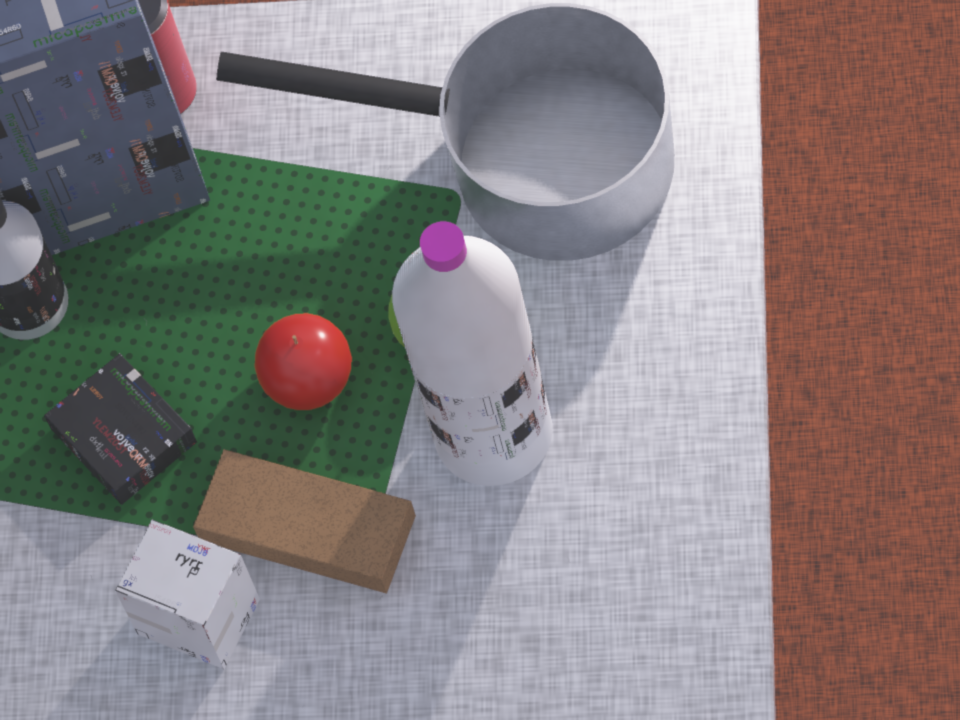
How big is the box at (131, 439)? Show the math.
True size ≈ 8.9 cm
Edge pixels: (80, 385), (161, 471)
Size in pixels = √((161 - 80)² + (471 - 385)²) = 118 px
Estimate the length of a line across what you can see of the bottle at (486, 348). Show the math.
True size ≈ 8.7 cm
Edge pixels: (411, 367), (532, 338)
Size in pixels = √((532 - 411)² + (367 - 338)²) = 124 px
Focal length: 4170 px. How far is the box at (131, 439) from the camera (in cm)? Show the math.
Distance from the camera = focal length · true size / size in pixels = 4170 · 8.9 / 118 = 314.5 cm
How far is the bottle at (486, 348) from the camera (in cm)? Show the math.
Distance from the camera = focal length · true size / size in pixels = 4170 · 8.7 / 124 = 292.6 cm
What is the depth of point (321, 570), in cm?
302.1
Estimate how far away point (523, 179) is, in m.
3.149
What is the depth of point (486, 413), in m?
2.936
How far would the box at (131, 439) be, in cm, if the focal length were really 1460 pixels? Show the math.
Distance from the camera = focal length · true size / size in pixels = 1460 · 8.9 / 118 = 110.1 cm
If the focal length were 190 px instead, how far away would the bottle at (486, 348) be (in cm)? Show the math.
Distance from the camera = focal length · true size / size in pixels = 190 · 8.7 / 124 = 13.3 cm
